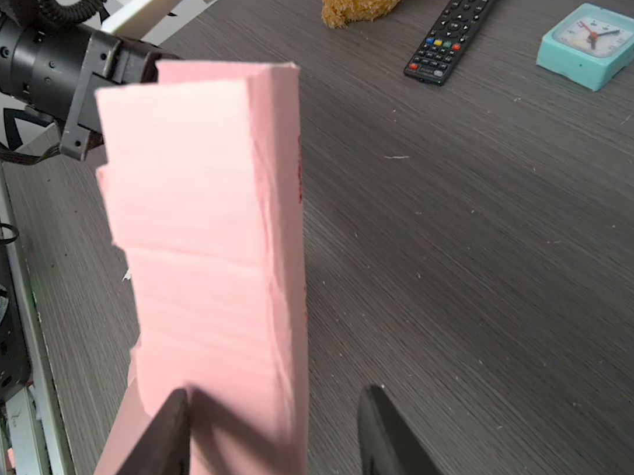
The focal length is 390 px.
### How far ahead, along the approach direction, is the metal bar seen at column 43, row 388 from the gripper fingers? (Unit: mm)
Approx. 184 millimetres.

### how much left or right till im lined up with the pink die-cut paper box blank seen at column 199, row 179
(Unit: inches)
My estimate is 0.5 inches to the left.

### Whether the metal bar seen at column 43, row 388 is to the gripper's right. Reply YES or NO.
NO

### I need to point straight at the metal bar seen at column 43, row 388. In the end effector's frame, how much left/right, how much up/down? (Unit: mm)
It's 212 millimetres to the left and 235 millimetres down in the gripper's frame.

